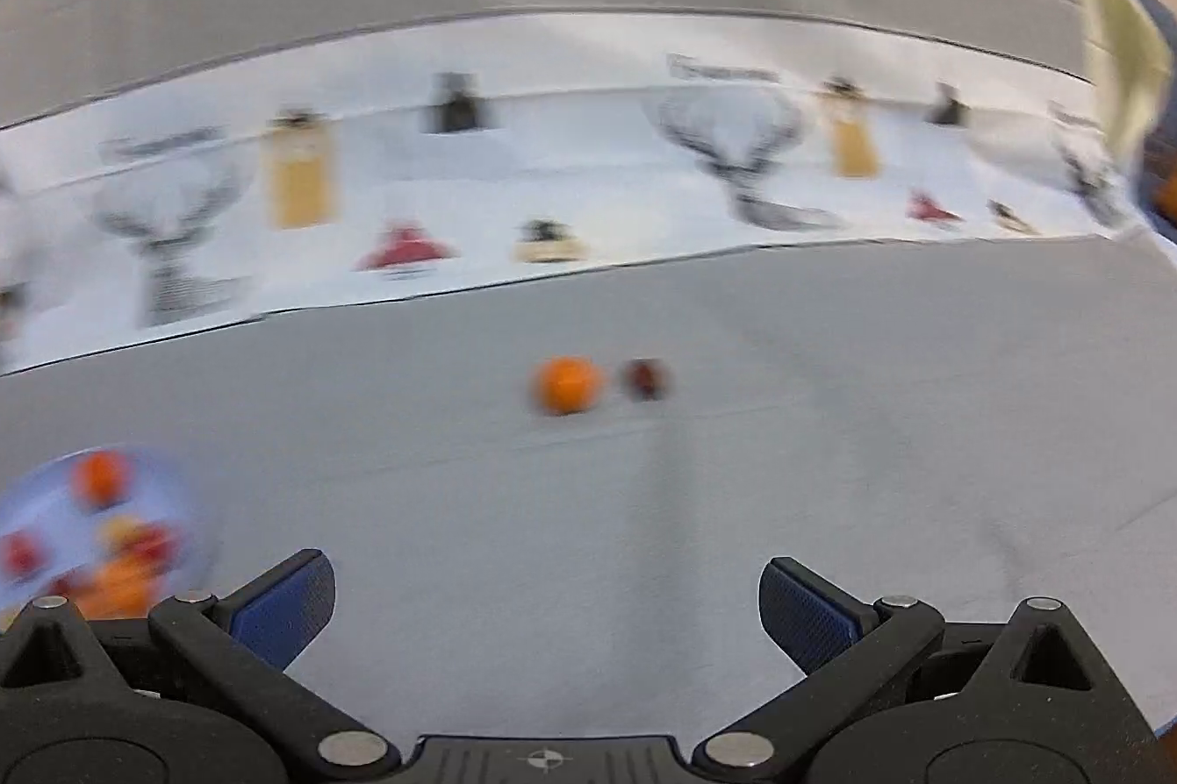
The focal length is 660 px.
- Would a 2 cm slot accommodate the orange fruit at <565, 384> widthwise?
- Nope.
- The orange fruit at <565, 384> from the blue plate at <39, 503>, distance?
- 38.0 cm.
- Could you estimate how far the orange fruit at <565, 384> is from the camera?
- 42.5 cm.
